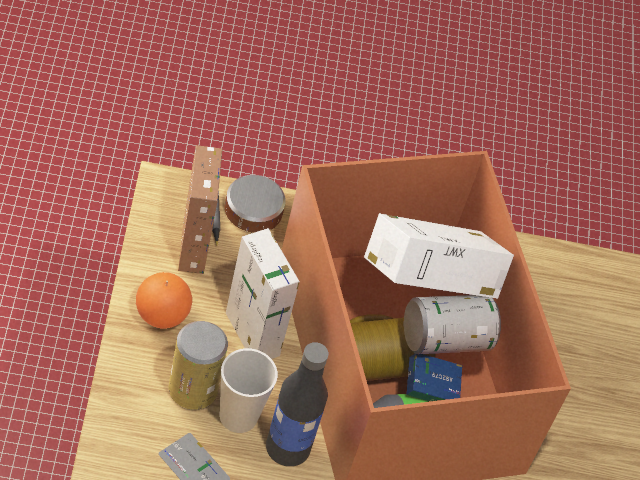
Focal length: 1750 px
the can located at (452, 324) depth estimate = 2.26 m
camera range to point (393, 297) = 2.48 m
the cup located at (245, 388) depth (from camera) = 2.32 m
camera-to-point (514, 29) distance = 3.99 m
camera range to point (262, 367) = 2.27 m
